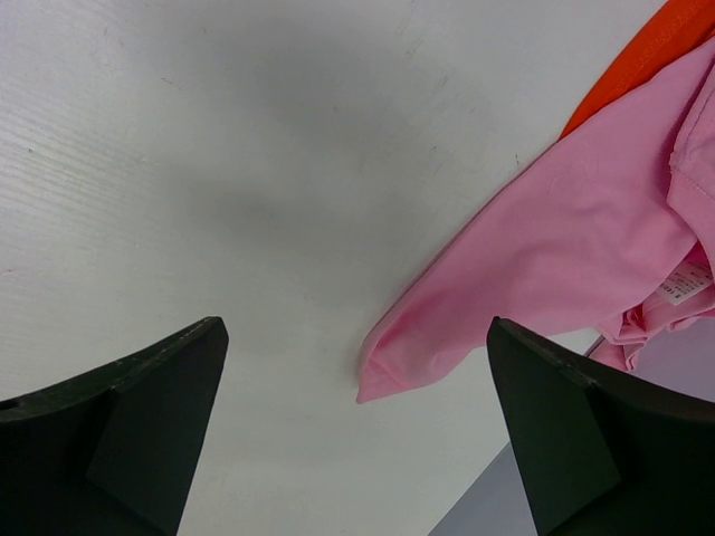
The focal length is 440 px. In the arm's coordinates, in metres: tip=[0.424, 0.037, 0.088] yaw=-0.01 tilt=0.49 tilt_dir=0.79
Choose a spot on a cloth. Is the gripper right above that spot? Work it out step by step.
Cloth: at (584, 235)
Going straight down, the gripper lands at: (297, 230)
Gap right in the picture ~ 0.163 m
Gap up in the picture ~ -0.021 m
Picture right, in the arm's axes = (cos(yaw), sin(yaw)) = (cos(-0.01), sin(-0.01)) = (1.000, -0.010)
Picture up, in the arm's axes = (-sin(yaw), cos(yaw)) = (0.010, 1.000)
Move = gap right * picture right + gap up * picture up = 0.163 * (1.000, -0.010) + (-0.021) * (0.010, 1.000) = (0.163, -0.023) m
Target = tip + move = (0.424, 0.037) + (0.163, -0.023) = (0.587, 0.014) m
Distance to move = sqrt(0.163**2 + (-0.023)**2) = 0.165 m
Lined up (within 0.02 m)? 0.165 >= 0.02, so no
